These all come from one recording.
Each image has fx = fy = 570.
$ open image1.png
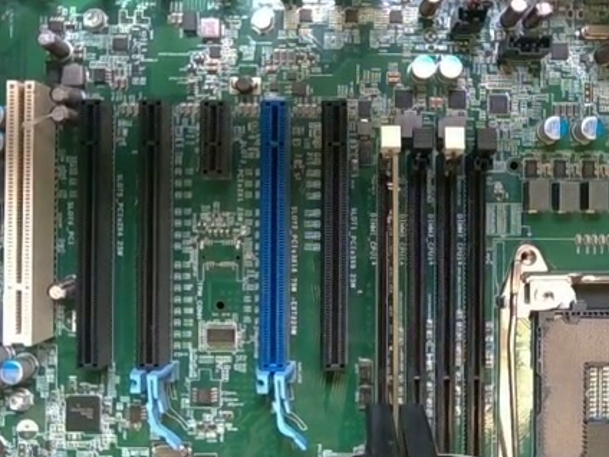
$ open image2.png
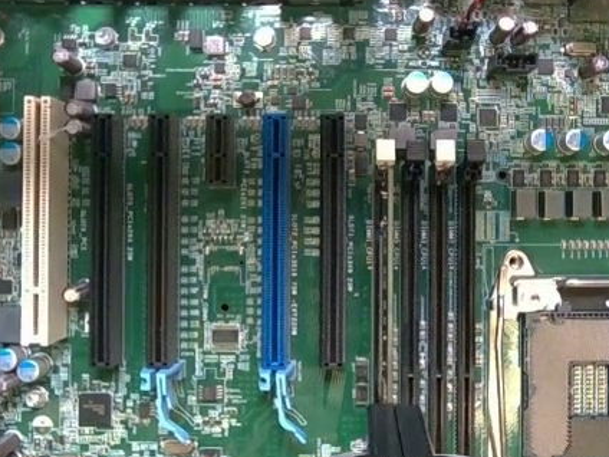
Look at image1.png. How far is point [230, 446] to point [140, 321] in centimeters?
Approx. 5.4 centimeters.
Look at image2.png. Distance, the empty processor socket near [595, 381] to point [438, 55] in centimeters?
Approx. 13.5 centimeters.
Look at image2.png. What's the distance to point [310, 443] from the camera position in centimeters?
Approx. 21.2 centimeters.
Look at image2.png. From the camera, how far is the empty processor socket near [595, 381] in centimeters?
Approx. 20.3 centimeters.
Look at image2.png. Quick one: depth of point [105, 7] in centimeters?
Approx. 21.4 centimeters.
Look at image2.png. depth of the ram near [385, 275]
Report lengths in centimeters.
Approx. 20.6 centimeters.
